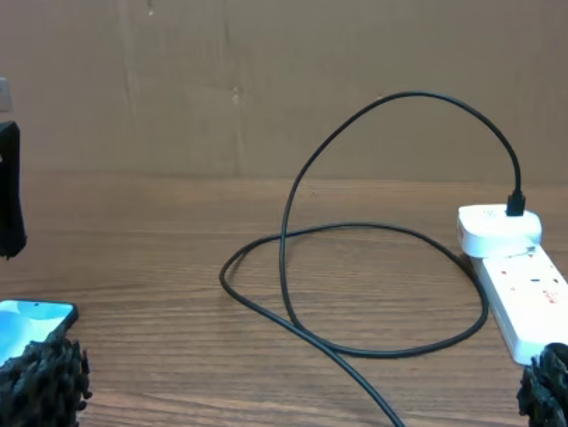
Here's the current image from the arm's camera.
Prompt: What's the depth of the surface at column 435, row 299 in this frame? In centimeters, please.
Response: 38.8

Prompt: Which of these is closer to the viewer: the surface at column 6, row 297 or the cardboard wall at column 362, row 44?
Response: surface at column 6, row 297

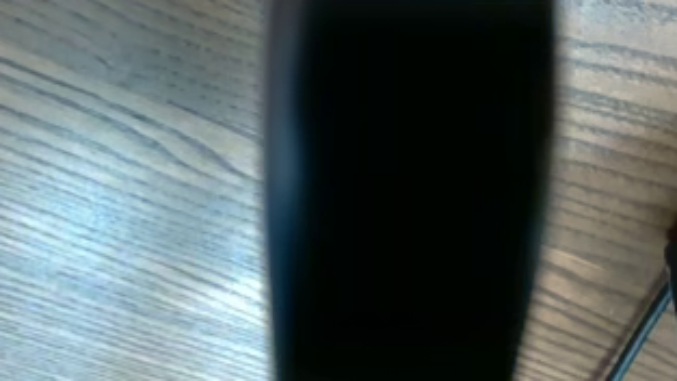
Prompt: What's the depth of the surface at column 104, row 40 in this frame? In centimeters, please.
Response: 19.0

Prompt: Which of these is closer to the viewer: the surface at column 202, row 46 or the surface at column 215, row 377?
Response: surface at column 202, row 46

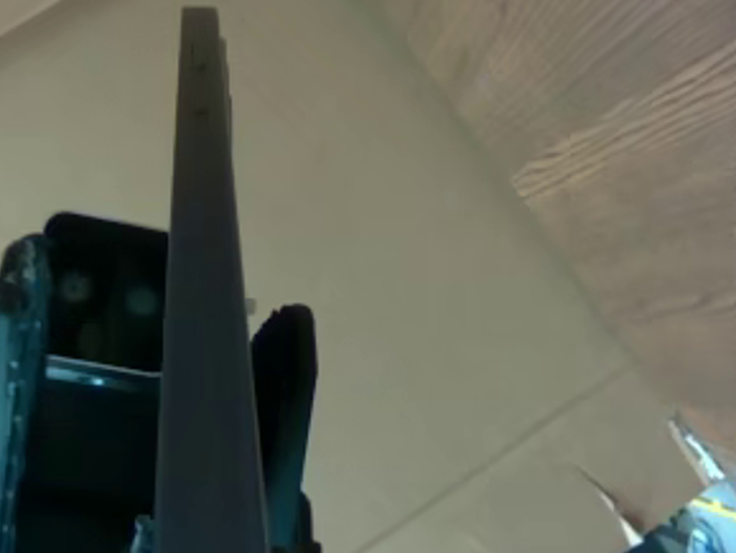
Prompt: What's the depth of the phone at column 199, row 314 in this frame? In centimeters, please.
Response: 9.1

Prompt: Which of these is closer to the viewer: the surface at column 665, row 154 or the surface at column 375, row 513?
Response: surface at column 665, row 154

